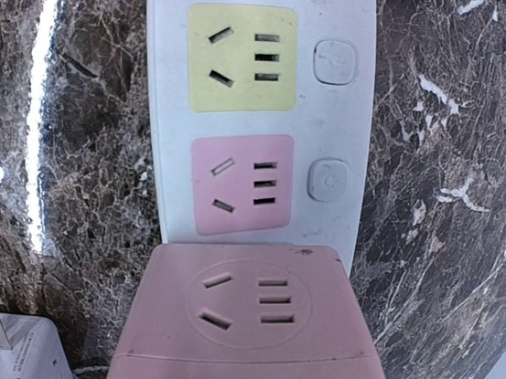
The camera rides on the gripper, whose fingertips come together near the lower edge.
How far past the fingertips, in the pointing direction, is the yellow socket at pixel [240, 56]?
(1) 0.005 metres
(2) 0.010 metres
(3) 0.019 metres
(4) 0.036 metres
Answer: (4)
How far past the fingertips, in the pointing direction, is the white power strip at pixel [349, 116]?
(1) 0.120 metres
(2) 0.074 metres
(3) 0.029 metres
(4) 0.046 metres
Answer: (4)
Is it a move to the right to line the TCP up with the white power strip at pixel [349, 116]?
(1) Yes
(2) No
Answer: (1)
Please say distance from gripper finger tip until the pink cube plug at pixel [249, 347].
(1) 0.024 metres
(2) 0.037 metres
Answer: (2)
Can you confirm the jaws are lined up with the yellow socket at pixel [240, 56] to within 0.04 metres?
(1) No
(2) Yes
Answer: (1)
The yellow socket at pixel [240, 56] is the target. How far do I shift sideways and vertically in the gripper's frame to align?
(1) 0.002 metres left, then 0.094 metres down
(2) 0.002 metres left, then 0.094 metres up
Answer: (2)
